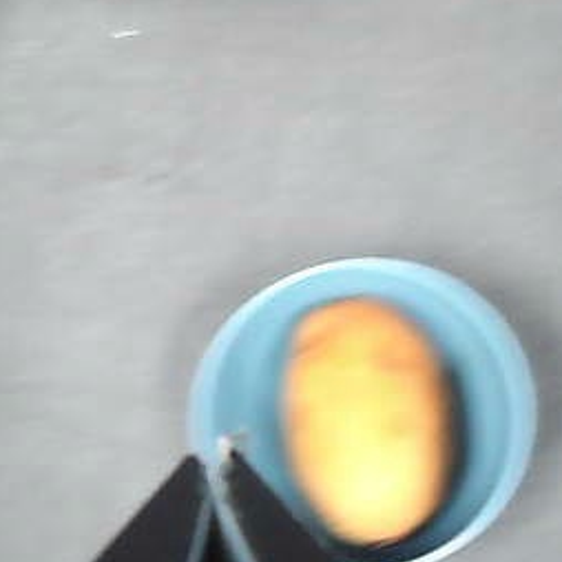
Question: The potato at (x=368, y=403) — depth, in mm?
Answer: Around 353 mm.

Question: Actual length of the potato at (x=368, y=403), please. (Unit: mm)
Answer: Approximately 90 mm.

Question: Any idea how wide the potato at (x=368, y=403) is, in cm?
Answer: Approximately 6.2 cm.

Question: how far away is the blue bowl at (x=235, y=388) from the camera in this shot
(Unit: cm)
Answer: 39.4 cm, roughly.

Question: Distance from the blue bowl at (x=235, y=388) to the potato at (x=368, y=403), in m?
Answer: Best guess: 0.062 m.

